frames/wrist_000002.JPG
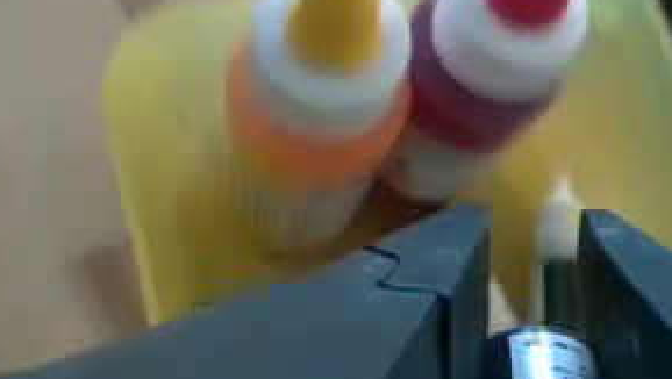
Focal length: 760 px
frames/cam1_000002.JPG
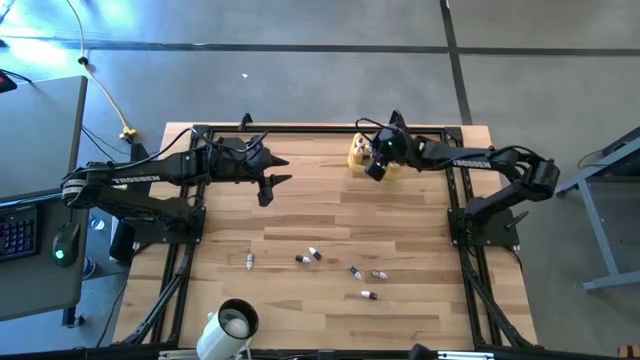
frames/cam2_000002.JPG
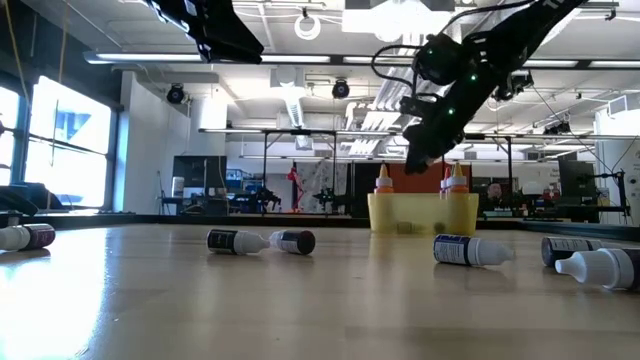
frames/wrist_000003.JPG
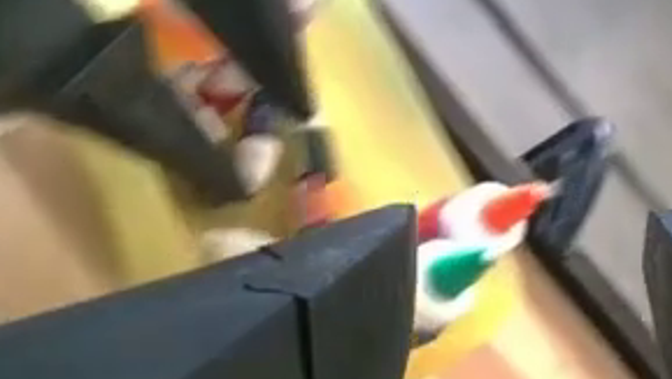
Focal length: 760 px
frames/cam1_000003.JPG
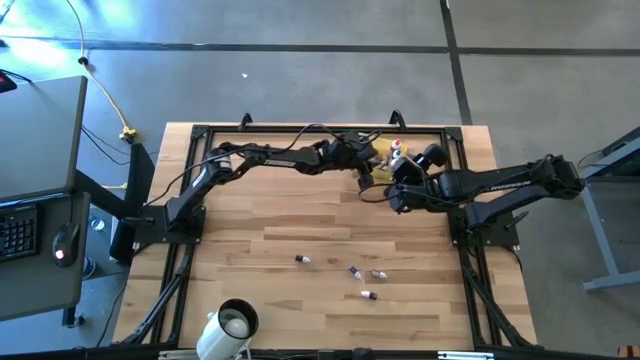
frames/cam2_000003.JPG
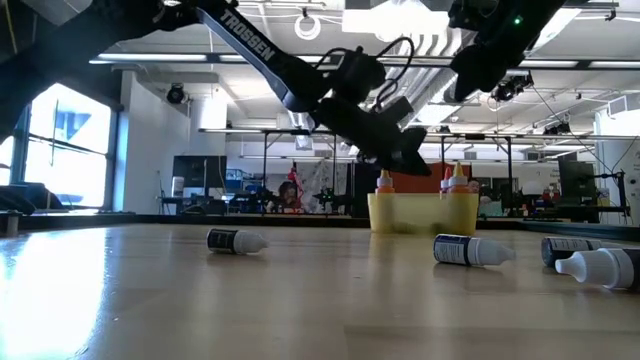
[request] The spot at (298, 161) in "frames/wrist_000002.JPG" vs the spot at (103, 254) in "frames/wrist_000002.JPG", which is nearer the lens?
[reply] the spot at (298, 161) in "frames/wrist_000002.JPG"
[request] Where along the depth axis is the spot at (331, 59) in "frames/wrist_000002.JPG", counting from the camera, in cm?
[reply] 11.9 centimeters
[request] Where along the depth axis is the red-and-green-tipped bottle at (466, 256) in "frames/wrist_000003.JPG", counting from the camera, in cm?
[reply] 25.0 centimeters
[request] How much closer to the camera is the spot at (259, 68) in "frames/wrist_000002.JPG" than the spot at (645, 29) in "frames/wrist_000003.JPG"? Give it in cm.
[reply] 214.4 centimeters
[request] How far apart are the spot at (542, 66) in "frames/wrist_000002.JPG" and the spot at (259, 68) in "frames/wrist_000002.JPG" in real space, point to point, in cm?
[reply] 5.0 centimeters
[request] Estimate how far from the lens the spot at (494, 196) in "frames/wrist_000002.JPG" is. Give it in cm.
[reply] 22.2 centimeters
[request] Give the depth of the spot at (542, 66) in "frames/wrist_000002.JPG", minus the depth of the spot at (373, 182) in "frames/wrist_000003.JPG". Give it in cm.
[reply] -22.8 centimeters
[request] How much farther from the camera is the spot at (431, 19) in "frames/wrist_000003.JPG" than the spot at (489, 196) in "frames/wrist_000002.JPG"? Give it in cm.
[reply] 154.9 centimeters
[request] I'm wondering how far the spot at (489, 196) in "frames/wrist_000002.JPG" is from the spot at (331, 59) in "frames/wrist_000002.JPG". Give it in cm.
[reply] 11.4 centimeters
